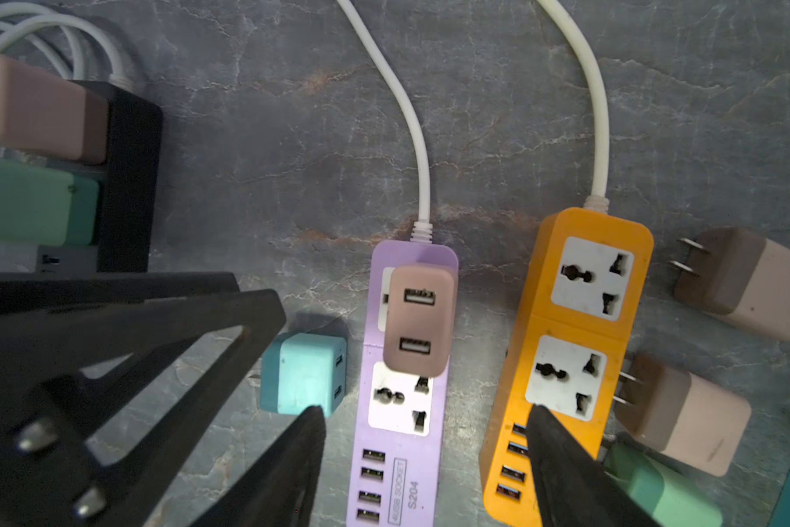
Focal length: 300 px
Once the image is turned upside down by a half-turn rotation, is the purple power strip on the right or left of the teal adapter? left
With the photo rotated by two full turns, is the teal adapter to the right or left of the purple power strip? left
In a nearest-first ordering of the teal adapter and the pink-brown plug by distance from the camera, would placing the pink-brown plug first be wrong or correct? correct
